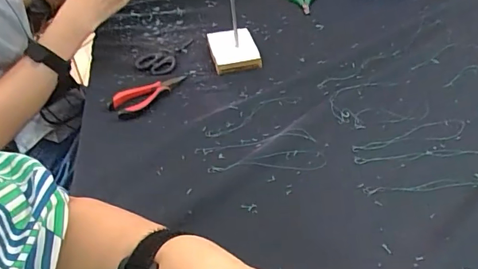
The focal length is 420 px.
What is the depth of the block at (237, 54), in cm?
67.0
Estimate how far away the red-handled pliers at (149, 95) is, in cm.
60.1
